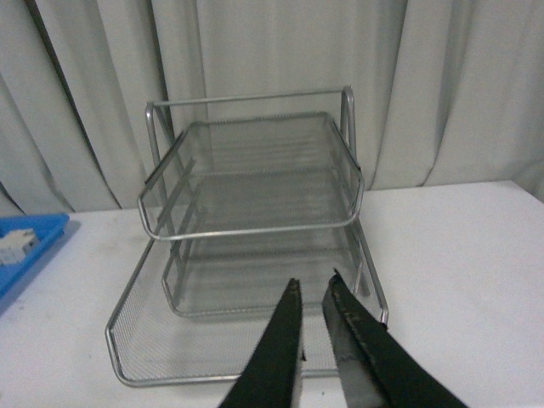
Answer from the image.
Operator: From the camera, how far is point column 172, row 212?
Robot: Approx. 44.1 cm
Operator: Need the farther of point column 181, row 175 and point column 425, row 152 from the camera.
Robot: Point column 425, row 152
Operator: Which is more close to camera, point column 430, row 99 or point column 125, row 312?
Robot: Point column 125, row 312
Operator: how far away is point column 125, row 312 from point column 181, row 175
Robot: Approx. 26.2 cm
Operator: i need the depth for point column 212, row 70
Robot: Approx. 58.5 cm
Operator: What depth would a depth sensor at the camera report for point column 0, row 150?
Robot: Approx. 66.2 cm
